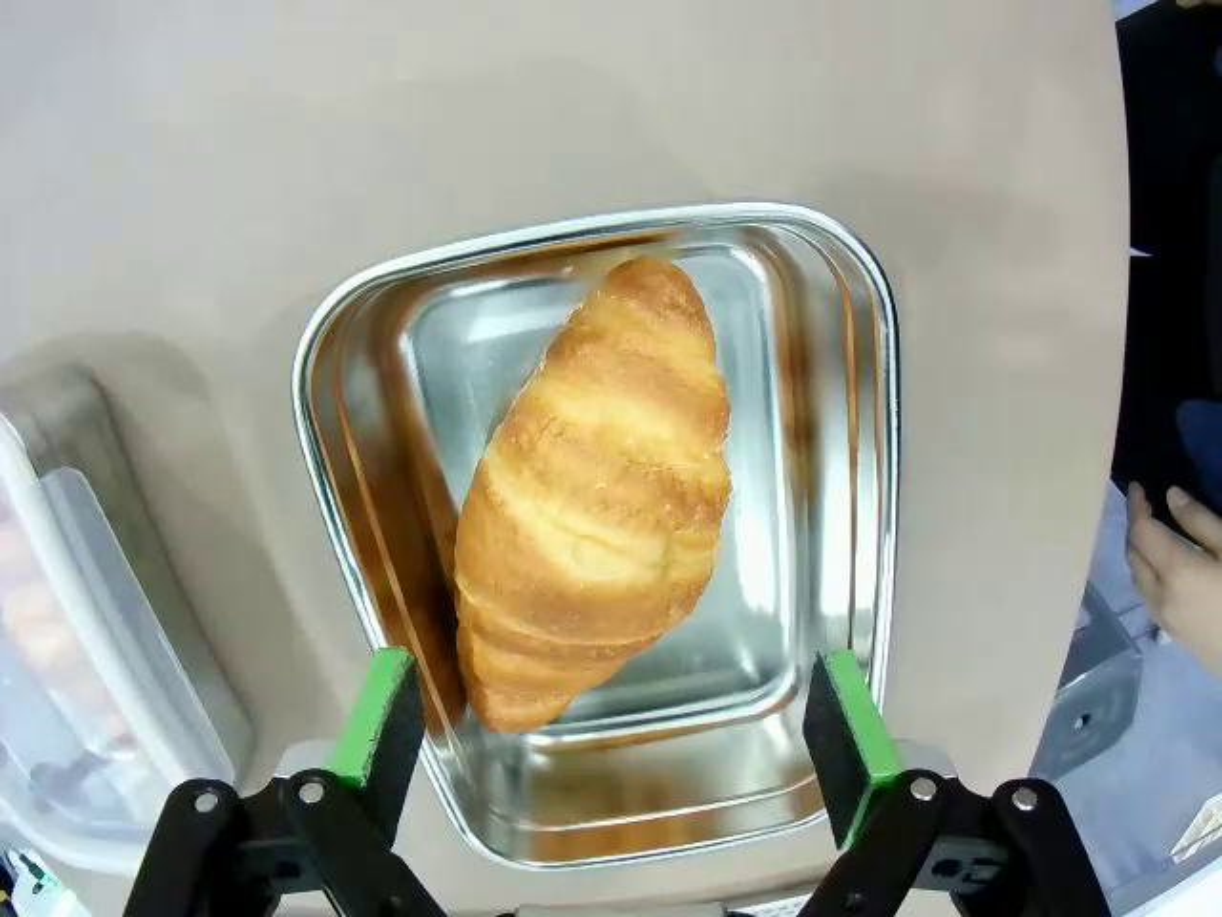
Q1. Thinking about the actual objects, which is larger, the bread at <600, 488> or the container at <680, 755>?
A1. container

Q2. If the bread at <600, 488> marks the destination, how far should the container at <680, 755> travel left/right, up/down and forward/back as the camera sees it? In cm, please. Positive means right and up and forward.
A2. [-2.6, 9.5, -7.1]

